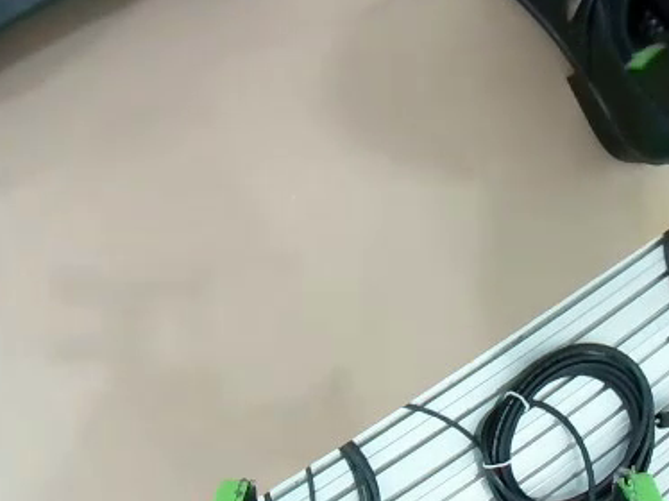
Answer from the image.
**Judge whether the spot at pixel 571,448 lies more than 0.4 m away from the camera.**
Yep.

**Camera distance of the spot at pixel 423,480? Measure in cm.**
Approximately 53.5 cm.

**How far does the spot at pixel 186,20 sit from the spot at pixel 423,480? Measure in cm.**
Approximately 41.2 cm.

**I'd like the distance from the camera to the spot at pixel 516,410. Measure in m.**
Approximately 0.524 m.

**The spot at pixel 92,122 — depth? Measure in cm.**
Approximately 34.9 cm.

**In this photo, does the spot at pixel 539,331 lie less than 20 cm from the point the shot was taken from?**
Nope.

